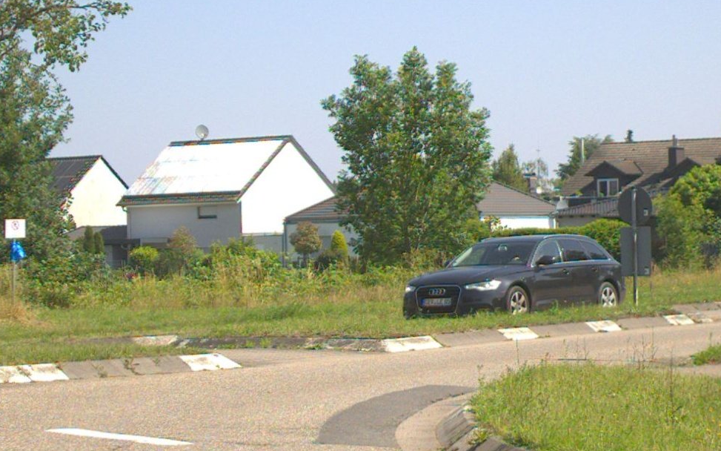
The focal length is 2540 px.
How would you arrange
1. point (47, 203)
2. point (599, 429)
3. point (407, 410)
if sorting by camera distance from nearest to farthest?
1. point (599, 429)
2. point (407, 410)
3. point (47, 203)

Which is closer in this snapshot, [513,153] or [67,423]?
[67,423]

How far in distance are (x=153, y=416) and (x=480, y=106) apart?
141ft

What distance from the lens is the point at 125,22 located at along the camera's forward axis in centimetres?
2537

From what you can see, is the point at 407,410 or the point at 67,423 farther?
the point at 407,410

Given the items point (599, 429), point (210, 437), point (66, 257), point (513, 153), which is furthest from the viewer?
point (513, 153)

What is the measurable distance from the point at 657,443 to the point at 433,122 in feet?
154

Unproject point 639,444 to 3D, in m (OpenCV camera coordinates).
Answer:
(1.62, 1.27, 14.75)

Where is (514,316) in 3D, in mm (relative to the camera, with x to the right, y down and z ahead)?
(2135, 1243, 35077)

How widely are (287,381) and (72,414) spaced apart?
4.80 m

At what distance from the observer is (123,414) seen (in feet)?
64.5

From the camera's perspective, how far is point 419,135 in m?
61.3

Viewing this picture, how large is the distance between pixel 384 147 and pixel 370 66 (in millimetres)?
2008

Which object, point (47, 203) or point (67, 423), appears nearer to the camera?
point (67, 423)

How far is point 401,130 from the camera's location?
204ft

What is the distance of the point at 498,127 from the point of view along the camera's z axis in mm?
61700

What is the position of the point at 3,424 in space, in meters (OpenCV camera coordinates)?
(-2.63, 1.45, 18.72)

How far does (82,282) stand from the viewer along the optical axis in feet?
163

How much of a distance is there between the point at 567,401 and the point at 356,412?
2.40 m

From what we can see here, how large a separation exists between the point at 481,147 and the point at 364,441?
4462 cm

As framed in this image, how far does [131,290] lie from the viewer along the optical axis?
166ft

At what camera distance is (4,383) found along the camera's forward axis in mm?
22880

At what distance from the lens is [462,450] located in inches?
671
